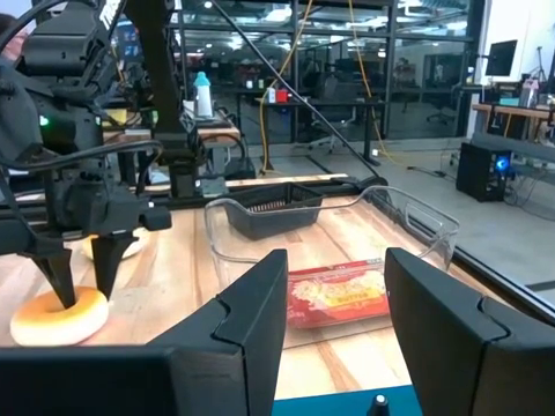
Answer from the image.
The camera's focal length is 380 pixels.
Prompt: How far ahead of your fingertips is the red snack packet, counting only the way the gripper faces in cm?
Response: 25.7cm.

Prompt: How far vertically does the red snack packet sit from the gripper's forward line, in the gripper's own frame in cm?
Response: Down 17.9cm.

